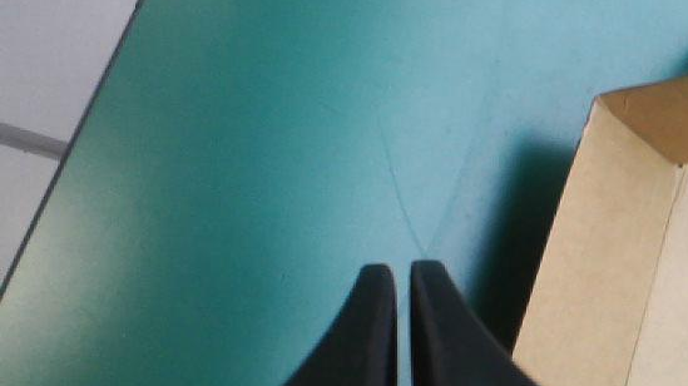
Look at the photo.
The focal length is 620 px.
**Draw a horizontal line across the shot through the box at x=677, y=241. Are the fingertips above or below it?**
below

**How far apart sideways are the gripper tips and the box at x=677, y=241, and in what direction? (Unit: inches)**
6.6 in right

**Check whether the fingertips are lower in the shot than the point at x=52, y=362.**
no

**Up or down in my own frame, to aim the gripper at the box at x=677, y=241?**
down

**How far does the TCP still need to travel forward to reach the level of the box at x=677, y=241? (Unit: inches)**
around 8.9 in

